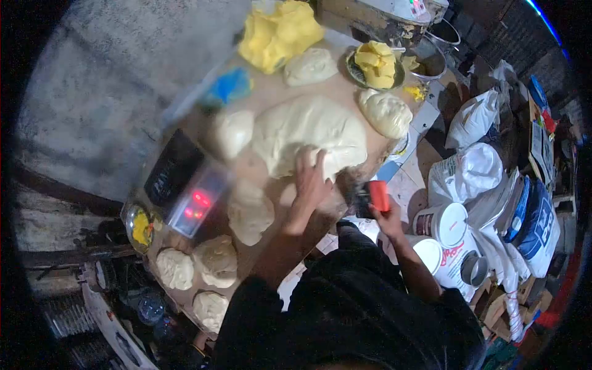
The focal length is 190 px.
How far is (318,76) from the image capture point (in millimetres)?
620

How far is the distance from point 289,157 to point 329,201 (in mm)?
189

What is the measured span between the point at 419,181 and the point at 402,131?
99.3 centimetres

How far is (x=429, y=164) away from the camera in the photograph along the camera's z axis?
1336mm

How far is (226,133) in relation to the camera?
2.105 feet

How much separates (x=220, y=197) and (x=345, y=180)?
1.437 feet

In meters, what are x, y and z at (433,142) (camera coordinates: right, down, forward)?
(1.174, -0.359, 1.367)

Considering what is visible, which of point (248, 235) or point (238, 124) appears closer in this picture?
point (248, 235)

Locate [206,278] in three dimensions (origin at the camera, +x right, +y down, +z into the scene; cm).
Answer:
(-36.7, 37.1, 59.4)

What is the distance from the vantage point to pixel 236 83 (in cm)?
68.5

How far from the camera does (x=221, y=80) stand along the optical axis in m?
0.695

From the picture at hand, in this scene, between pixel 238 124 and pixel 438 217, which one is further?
pixel 438 217

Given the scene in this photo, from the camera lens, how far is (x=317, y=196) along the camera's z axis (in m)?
0.457

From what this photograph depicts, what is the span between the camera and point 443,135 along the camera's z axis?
4.364 ft

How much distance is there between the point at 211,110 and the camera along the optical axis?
66.1cm

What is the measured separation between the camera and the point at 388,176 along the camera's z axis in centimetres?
138.4

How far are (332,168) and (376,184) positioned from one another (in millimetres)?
164

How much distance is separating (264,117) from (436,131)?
61.54 inches

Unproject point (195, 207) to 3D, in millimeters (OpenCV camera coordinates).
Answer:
(-387, 92, 607)

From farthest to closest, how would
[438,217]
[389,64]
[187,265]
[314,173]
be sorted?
[438,217] > [187,265] > [389,64] > [314,173]

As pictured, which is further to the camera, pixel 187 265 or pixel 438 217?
pixel 438 217

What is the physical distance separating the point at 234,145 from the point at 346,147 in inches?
15.18

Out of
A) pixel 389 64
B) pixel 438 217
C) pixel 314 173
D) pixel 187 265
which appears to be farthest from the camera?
pixel 438 217
